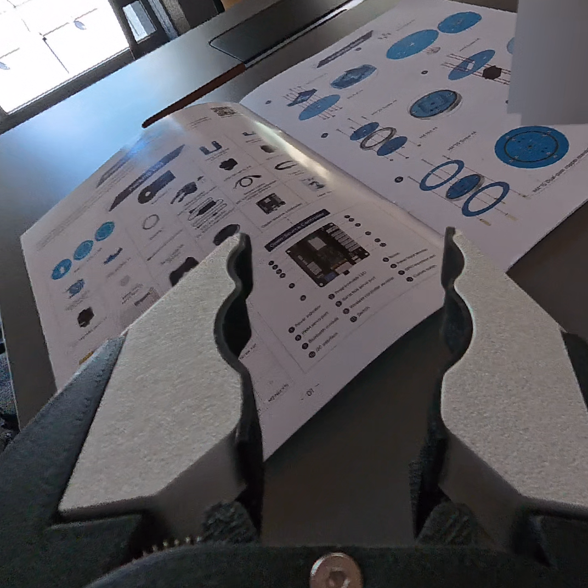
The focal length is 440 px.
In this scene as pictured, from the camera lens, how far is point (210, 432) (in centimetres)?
7.5

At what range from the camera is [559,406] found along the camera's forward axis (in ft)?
0.232

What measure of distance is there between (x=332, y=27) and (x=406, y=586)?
1.559ft

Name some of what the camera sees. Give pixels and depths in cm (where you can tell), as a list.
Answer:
- dark chair (142, 4)
- open booklet (222, 203): 27.2 cm

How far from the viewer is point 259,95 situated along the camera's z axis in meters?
0.381

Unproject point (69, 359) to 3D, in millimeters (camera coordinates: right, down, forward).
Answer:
(-118, 34, 260)

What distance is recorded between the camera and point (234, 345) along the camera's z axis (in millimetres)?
108

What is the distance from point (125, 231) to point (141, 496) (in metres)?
0.257

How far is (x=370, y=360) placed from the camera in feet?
0.588

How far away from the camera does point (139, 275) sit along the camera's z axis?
0.271 metres

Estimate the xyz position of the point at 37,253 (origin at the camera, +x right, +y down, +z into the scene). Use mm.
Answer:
(-176, -30, 336)

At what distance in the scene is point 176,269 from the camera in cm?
25.9

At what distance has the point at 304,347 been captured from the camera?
0.196 m
